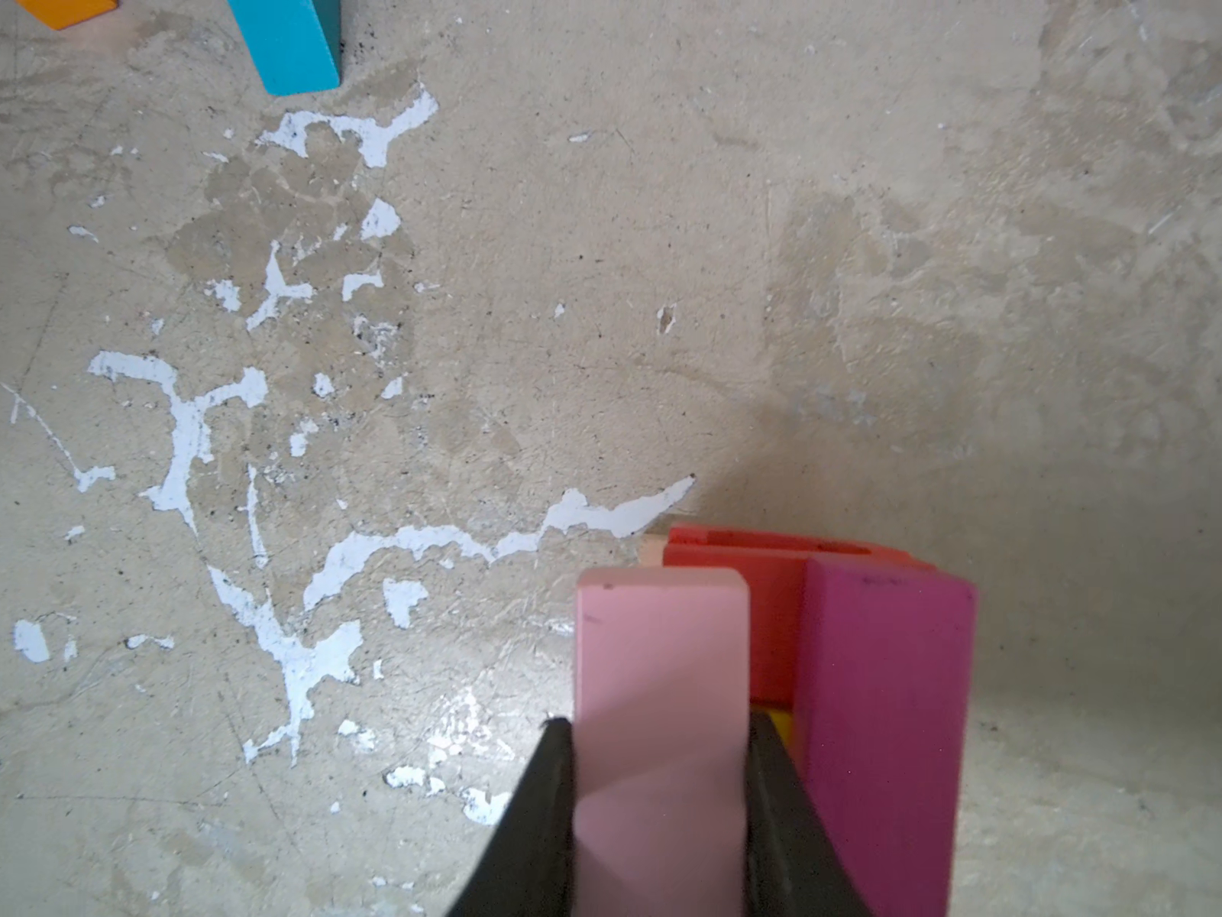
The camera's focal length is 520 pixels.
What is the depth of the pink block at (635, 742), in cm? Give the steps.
Real span ≈ 2.7 cm
Edges: (573, 742), (747, 742)
Span in pixels = 747 − 573 = 174 px
Depth = focal length × real span / span in pixels = 520 × 2.7 / 174 = 8.1 cm
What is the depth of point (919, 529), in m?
0.169
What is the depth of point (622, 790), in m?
0.080
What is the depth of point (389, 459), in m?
0.183
